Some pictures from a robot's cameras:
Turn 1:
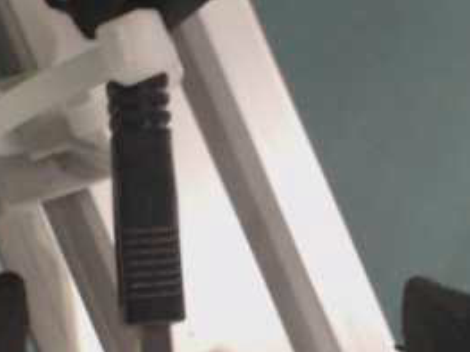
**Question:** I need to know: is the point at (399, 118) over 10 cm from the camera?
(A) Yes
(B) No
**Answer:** A

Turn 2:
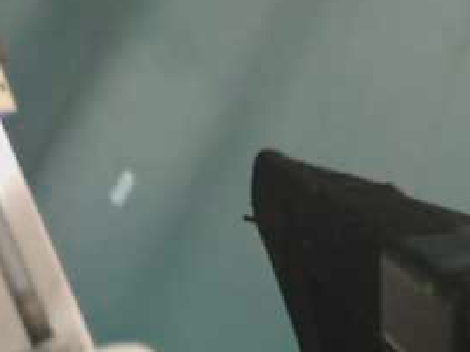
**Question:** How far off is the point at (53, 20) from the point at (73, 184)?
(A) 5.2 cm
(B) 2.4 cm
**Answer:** A

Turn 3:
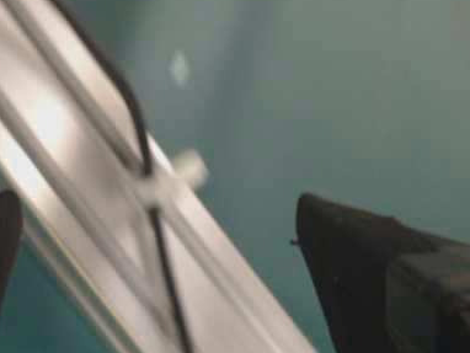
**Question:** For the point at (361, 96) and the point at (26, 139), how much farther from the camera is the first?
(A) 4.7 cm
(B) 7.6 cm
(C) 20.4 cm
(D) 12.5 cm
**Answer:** D

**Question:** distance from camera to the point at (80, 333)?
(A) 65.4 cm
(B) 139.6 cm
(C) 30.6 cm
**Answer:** C

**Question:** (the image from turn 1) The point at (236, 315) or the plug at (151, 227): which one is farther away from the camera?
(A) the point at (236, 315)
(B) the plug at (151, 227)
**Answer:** A

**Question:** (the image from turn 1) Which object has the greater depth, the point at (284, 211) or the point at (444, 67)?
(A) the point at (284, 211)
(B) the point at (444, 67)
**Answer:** B

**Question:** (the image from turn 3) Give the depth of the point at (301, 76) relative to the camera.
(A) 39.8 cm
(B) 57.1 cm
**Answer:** A

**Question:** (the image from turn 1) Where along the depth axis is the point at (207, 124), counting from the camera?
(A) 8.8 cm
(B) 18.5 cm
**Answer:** B

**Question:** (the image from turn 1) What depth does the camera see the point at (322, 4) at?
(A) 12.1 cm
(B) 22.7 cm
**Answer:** B

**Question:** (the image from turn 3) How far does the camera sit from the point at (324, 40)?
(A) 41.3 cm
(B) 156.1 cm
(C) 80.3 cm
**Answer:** A

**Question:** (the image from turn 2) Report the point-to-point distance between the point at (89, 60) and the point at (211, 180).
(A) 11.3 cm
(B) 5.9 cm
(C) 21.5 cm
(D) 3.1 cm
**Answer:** B

